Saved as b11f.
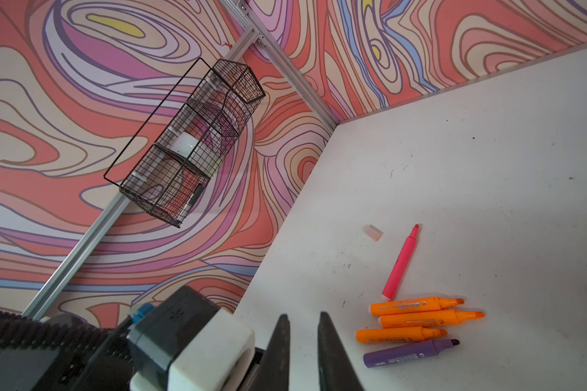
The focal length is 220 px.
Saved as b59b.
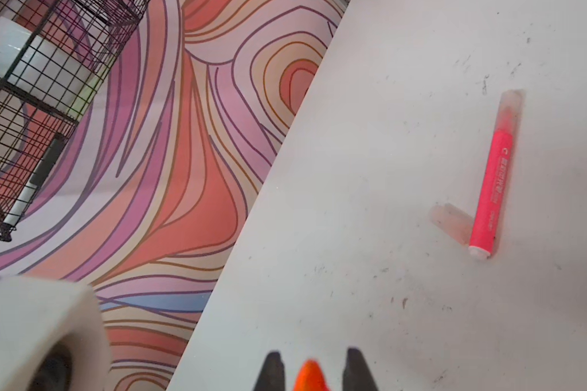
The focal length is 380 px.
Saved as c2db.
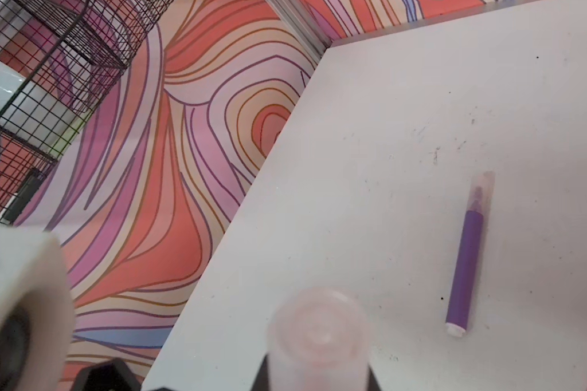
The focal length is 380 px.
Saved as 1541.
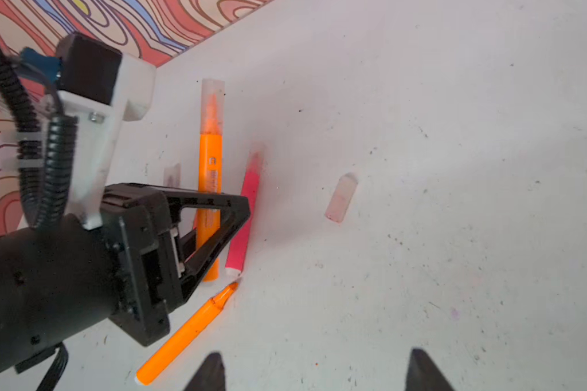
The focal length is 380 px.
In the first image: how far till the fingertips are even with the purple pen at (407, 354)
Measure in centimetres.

9.8 cm from the fingertips.

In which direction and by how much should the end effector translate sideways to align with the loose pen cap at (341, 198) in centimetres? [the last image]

Something like 3.2 cm to the right.

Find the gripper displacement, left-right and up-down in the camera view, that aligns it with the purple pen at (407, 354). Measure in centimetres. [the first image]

Move the gripper 13.3 cm to the right and 19.3 cm down.

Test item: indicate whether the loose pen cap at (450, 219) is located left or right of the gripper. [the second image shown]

Looks like right.

